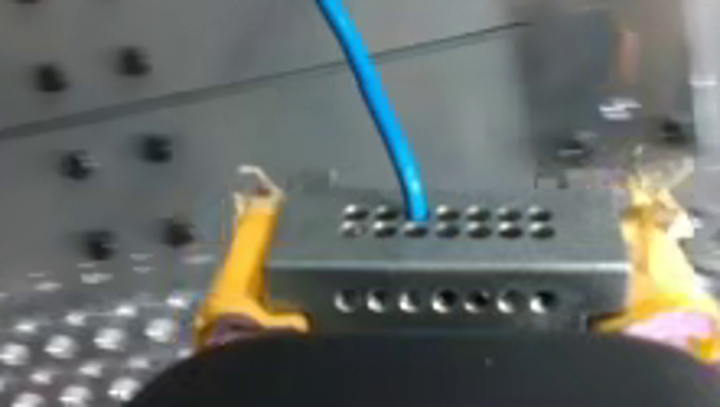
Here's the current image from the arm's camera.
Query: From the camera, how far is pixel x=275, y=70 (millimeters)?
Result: 327 millimeters.
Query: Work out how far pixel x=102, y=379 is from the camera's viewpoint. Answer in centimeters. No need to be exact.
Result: 38 centimeters.
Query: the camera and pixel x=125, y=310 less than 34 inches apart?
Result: Yes.
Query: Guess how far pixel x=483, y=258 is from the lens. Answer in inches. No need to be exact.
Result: 4 inches.
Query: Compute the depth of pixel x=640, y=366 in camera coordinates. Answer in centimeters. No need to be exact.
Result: 8 centimeters.
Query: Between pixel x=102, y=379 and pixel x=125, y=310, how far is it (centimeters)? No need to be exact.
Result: 3 centimeters.
